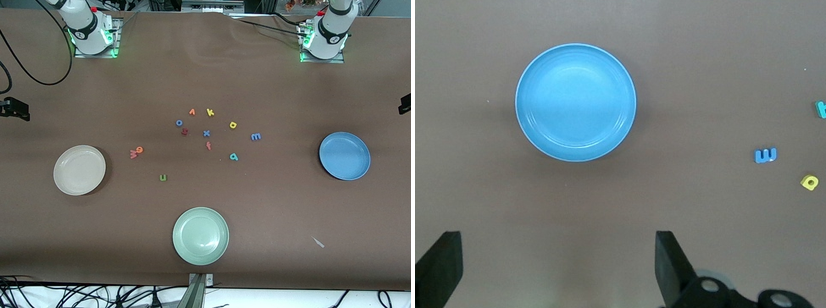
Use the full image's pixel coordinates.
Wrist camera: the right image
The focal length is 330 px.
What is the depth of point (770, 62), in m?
0.549
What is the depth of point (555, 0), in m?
0.528
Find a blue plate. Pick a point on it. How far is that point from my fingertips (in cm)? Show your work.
Where the fingertips would meet: at (559, 238), depth: about 16.4 cm
Blue plate: at (576, 102), depth: about 55.6 cm
Forward = object depth - fingertip depth = 55.6 - 16.4 = 39.2 cm
Right of the fingertips: about 0.4 cm
Down from the fingertips: about -8.3 cm
Straight-line distance = sqrt(forward^2 + right^2 + down^2) = sqrt(39.2^2 + 0.4^2 + (-8.3)^2) = 40.1 cm
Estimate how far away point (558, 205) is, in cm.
60.2
